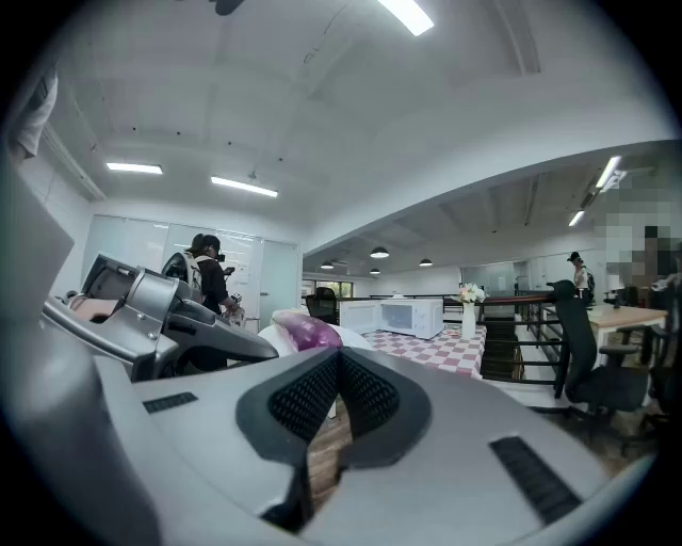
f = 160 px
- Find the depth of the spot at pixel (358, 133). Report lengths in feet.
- About 7.4 ft.
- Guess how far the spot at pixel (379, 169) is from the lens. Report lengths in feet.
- About 7.6 ft.
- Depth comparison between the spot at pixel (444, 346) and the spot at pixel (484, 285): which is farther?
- The spot at pixel (484, 285).
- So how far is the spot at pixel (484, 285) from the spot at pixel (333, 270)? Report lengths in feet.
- About 18.0 ft.
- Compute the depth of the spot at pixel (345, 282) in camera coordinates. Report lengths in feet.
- About 20.7 ft.
